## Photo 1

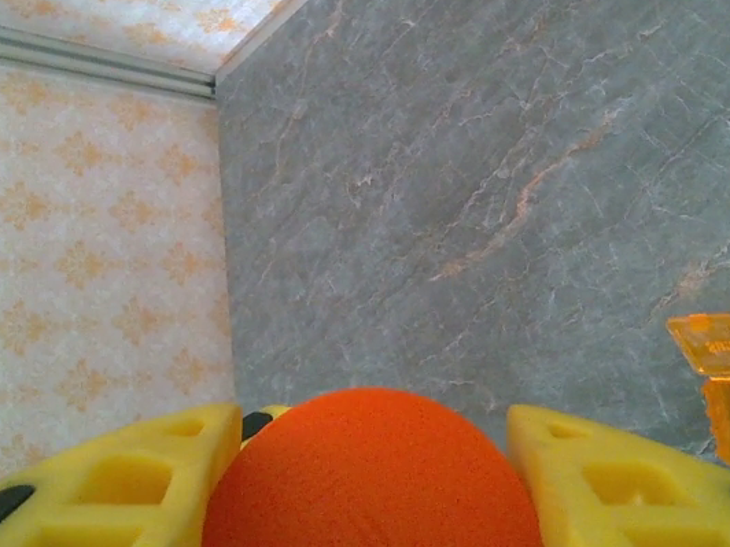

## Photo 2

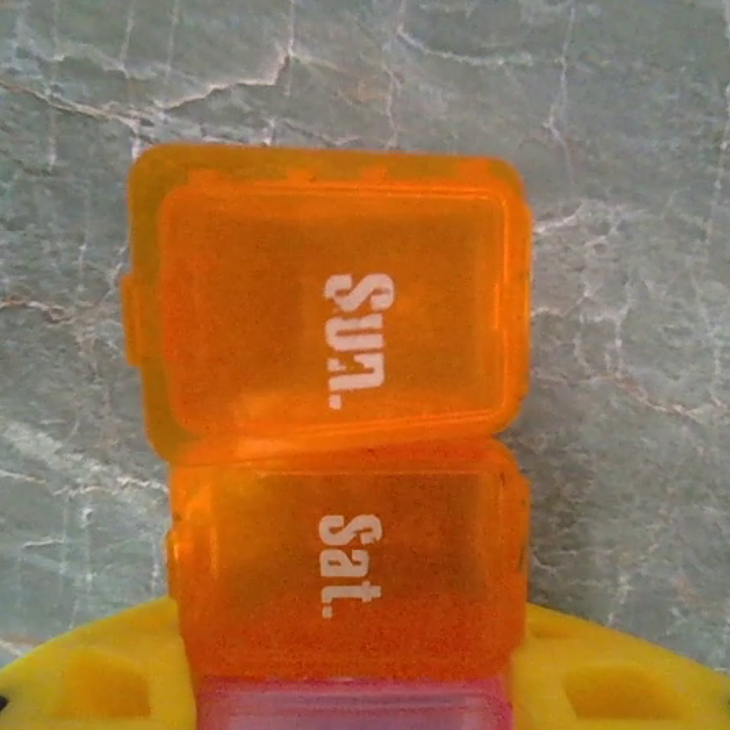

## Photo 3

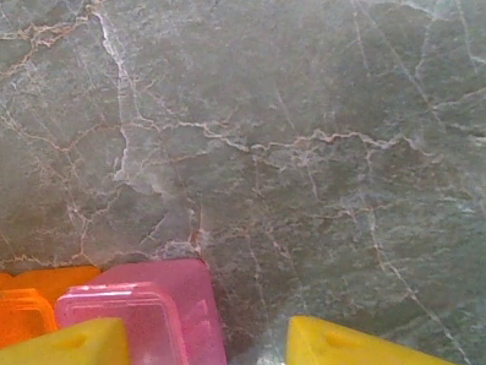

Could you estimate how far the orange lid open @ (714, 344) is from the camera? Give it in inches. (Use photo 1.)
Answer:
9.4 inches
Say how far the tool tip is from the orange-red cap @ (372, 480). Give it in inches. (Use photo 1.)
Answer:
0.5 inches
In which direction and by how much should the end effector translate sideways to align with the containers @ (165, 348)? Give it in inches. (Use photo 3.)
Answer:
0.3 inches left
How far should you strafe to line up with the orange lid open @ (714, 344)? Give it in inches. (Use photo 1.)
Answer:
5.9 inches right
